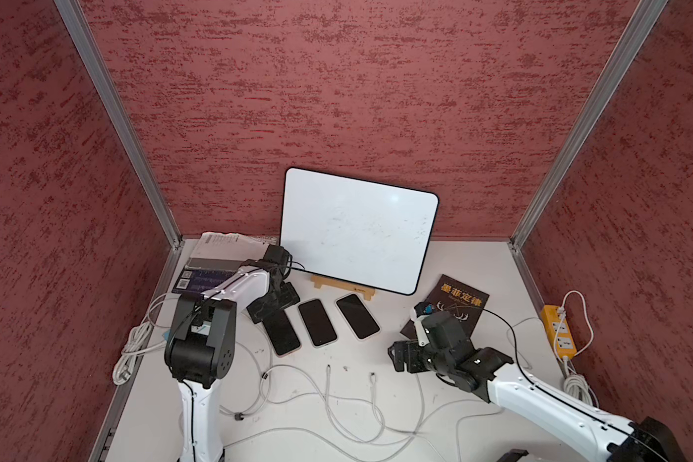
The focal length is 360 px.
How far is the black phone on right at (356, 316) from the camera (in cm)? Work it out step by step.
True size ≈ 15.0 cm
Edges: (342, 295), (371, 336)
Apparent size = sqrt((371 - 342)^2 + (336 - 295)^2) = 50 px
Distance = focal length * true size / apparent size = 360 * 15.0 / 50 = 108.0 cm
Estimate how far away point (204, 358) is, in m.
0.56
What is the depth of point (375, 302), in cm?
106.0
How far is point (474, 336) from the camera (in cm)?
97.8
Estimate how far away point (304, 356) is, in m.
0.96
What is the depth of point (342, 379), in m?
0.92
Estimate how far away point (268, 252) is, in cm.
86.5
